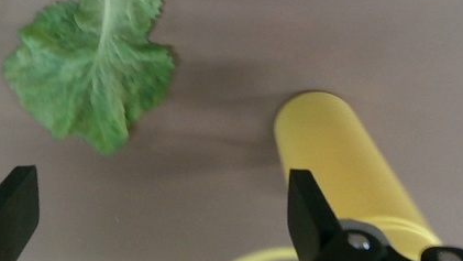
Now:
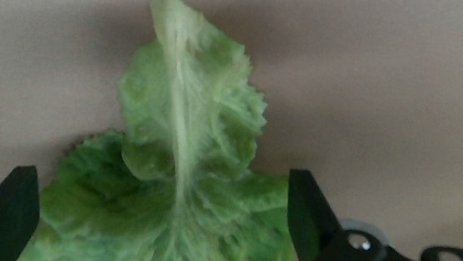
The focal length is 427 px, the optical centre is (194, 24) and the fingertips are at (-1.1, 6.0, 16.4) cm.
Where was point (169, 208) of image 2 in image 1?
[95, 49]
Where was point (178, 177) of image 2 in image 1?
[102, 32]
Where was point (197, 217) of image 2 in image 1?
[110, 57]
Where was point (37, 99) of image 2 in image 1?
out of view
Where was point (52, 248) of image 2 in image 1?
[25, 58]
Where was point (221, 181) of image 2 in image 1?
[128, 41]
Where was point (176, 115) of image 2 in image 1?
out of view
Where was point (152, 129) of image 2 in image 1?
[94, 3]
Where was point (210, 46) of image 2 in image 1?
out of view
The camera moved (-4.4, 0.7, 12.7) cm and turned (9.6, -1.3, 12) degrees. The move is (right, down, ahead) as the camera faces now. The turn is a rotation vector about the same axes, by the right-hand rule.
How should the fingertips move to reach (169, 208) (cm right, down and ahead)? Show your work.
Match in image 1: (95, 49)
Lens distortion: small
With the camera's turn undone = (95, 49) rotated by (-9.6, 1.3, -12) degrees = (118, 141)
Shift in y = 141 - 208 = -67 px
Pixels from centre = 141 - 24 = 117 px
Depth = (focal length · move down - pixels from centre · move ahead) / shift = (427 · 0.7 - 117 · 12.7) / (-67) = (298.9 - 1485.9) / (-67) = -1187 / (-67) = 17.7 cm
Right of the camera = (x - centre x) · depth / focal length = (169 - 194) · 17.7 / 427 = -1.0 cm
Down from the camera = (y - centre y) · depth / focal length = (208 - 24) · 17.7 / 427 = 7.6 cm
Offset = (right, down, depth) - fingertips = (-1.0, 7.6, 17.7) - (-1.1, 6.0, 16.4) = (0.1, 1.6, 1.3) cm
Between the fingers? no
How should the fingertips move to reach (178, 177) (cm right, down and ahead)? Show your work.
Match in image 1: (102, 32)
Lens distortion: small
With the camera's turn undone = (102, 32) rotated by (-9.6, 1.3, -12) degrees = (122, 122)
Shift in x = 122 - 178 = -56 px
Pixels from centre = 122 - 194 = -72 px
Depth = (focal length · move right - pixels from centre · move ahead) / shift = (427 · (-4.4) - (-72) · 12.7) / (-56) = (-1878.8 - (-914.4)) / (-56) = -964.4 / (-56) = 17.2 cm
Right of the camera = (x - centre x) · depth / focal length = (178 - 194) · 17.2 / 427 = -0.6 cm
Down from the camera = (y - centre y) · depth / focal length = (177 - 24) · 17.2 / 427 = 6.2 cm
Offset = (right, down, depth) - fingertips = (-0.6, 6.2, 17.2) - (-1.1, 6.0, 16.4) = (0.5, 0.2, 0.8) cm
Between the fingers? maybe
